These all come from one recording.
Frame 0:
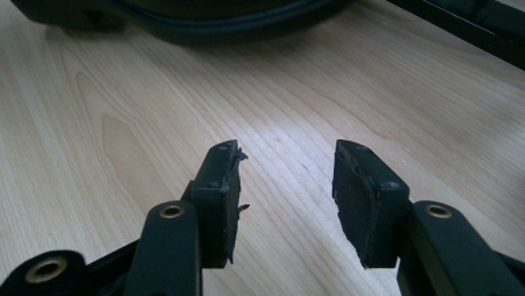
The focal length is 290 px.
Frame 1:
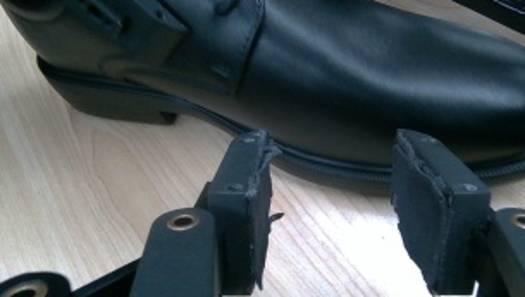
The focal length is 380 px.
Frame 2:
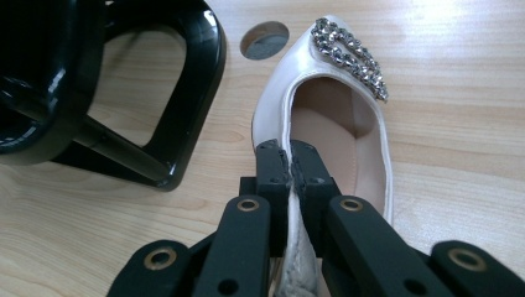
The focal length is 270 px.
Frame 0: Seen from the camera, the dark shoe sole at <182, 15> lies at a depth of 0.171 m.
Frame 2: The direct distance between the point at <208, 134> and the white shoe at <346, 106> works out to 0.119 m.
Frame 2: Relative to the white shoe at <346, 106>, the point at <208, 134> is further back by 0.067 m.
